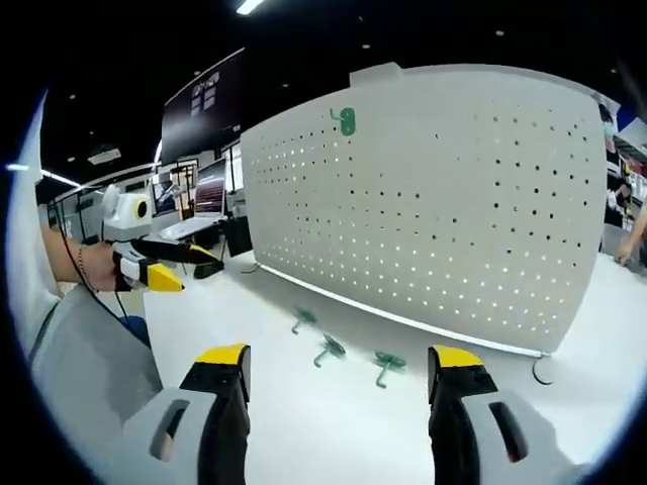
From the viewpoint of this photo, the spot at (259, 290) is 46 cm away.
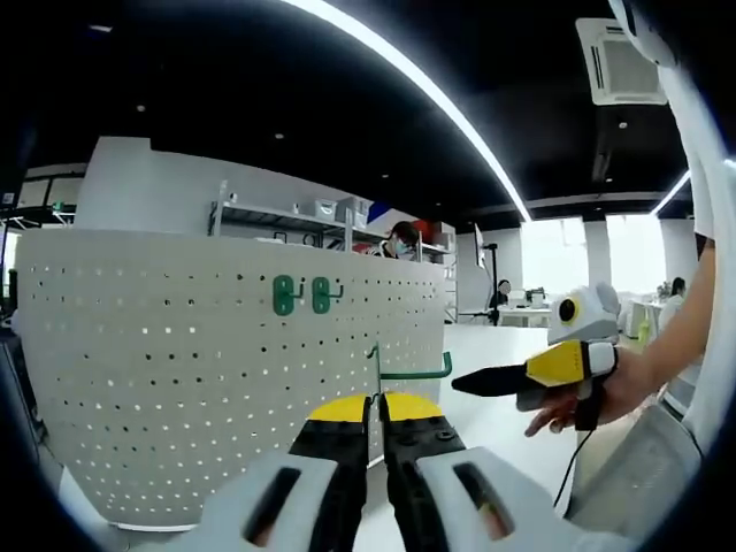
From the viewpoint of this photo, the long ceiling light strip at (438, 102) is 160 cm away.
